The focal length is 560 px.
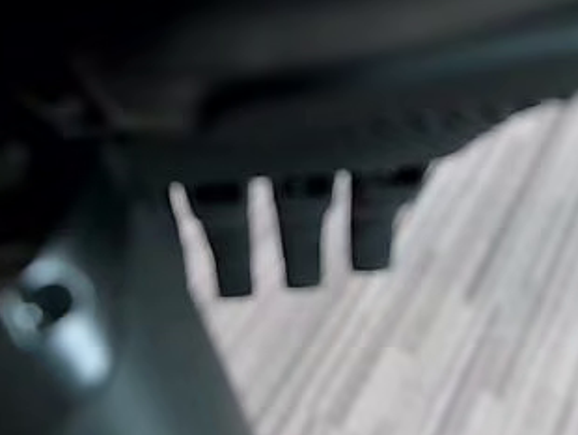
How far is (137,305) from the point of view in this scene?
63 mm

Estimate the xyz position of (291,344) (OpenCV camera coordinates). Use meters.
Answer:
(0.003, 0.141, 0.623)

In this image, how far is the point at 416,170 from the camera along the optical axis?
0.10m

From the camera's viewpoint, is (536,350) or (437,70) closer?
(437,70)

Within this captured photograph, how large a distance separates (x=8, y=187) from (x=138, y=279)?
0.02m

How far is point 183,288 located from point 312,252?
0.05 m

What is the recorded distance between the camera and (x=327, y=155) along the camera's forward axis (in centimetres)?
6.7

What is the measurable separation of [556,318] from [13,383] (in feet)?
2.30

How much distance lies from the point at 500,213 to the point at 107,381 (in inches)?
28.39

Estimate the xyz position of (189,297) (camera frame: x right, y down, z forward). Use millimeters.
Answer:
(-13, 11, 74)

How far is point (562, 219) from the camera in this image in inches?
28.21

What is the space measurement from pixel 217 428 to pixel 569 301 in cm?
69.0

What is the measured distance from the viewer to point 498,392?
23.80 inches

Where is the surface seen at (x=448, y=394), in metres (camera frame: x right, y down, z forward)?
(0.171, 0.190, 0.601)

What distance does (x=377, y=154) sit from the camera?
0.07 metres

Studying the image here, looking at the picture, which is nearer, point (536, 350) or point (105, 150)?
point (105, 150)

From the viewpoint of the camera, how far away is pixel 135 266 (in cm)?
6.4

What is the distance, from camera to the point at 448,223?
2.319 ft

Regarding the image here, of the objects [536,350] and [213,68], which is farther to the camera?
[536,350]

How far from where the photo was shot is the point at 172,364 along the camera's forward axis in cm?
6.7
